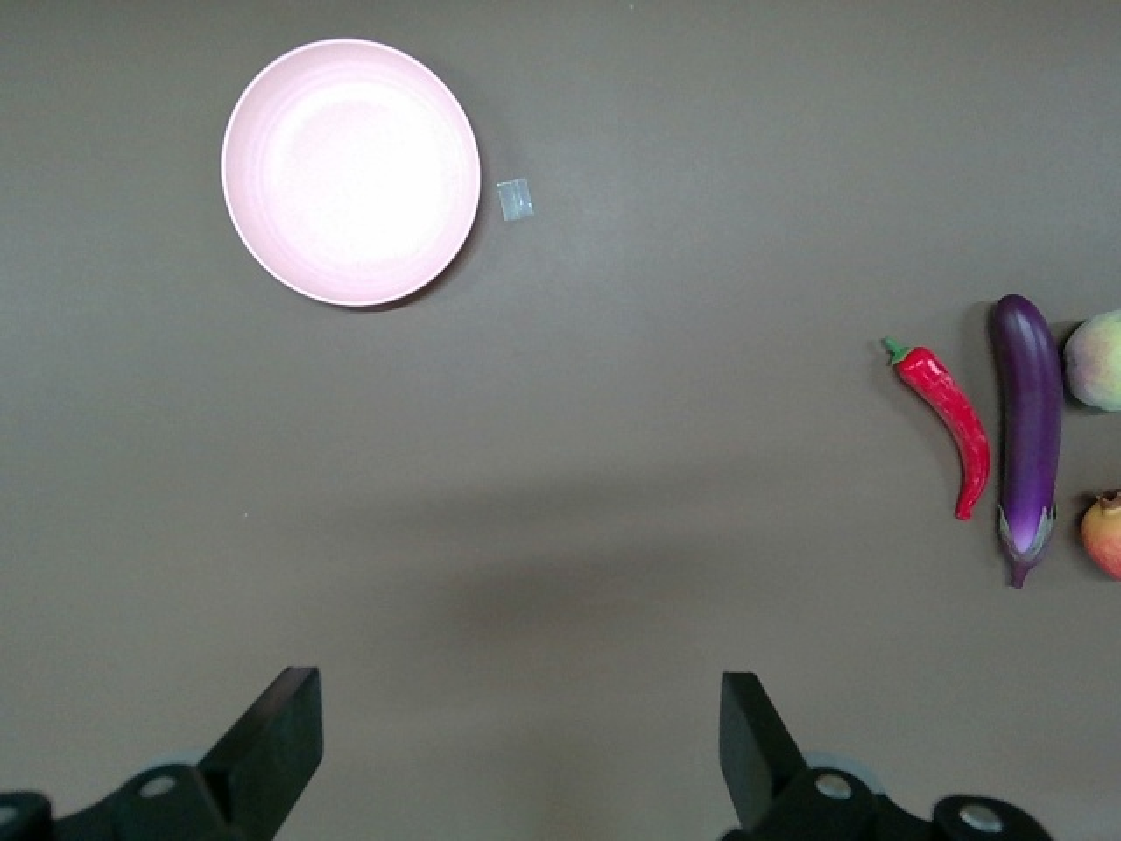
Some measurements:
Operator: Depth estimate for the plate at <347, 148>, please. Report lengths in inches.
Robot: Along the camera's viewing axis, the plate at <347, 148> is 21.0 in out.
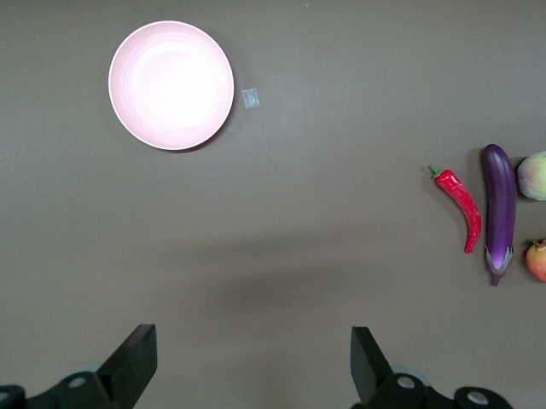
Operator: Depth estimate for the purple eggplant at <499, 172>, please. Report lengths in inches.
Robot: Along the camera's viewing axis, the purple eggplant at <499, 172> is 21.2 in out.
